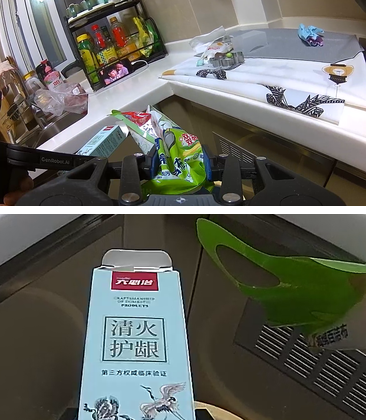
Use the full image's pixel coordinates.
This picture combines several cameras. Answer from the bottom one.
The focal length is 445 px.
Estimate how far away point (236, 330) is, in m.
0.464
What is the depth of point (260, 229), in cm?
37.0
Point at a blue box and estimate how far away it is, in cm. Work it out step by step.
Location: (134, 379)
Edges: (78, 400), (191, 391)
Apparent span = sqrt((191 - 78)**2 + (400 - 391)**2) = 113 px
Actual span ~ 3.4 cm
Distance = focal length * actual span / apparent span = 445 * 3.4 / 113 = 13.4 cm
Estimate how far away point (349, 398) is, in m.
0.409
